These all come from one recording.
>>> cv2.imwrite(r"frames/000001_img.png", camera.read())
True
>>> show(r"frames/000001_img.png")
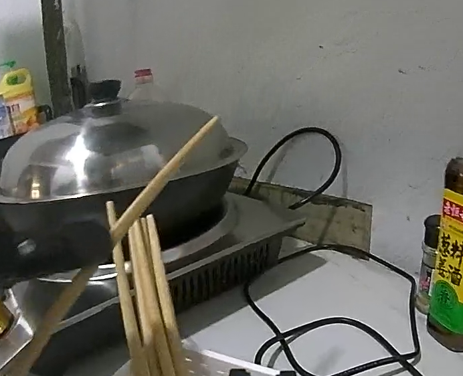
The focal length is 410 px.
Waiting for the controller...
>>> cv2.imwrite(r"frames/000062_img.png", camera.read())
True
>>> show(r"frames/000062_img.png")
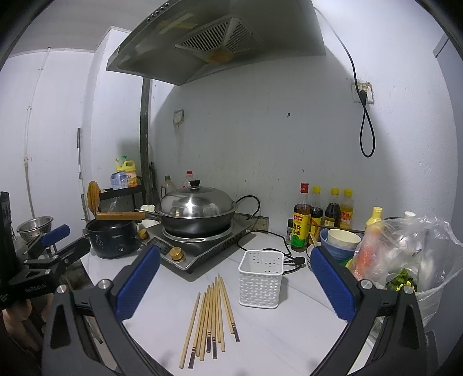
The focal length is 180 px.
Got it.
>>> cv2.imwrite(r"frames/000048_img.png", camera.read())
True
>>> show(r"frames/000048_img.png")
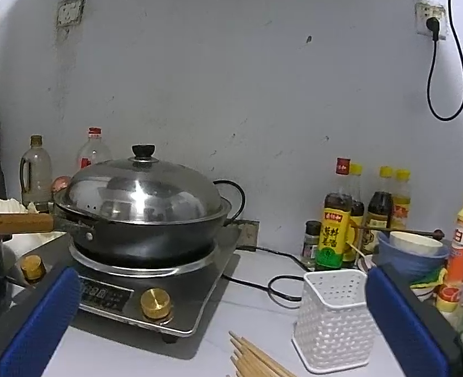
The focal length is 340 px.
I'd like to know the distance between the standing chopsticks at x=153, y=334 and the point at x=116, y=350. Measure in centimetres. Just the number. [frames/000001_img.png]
22.3
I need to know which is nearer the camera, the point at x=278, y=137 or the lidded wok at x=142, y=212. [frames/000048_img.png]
lidded wok at x=142, y=212
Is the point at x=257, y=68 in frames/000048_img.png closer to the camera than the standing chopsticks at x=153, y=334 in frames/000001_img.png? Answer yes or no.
No
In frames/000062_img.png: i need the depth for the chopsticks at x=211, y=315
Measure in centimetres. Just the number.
34.4
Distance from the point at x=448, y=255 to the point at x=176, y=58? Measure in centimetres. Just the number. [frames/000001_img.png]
63.4
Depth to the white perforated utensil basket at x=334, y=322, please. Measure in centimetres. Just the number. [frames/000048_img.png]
39.2
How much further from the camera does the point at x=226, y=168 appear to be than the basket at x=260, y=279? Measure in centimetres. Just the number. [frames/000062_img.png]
54.7
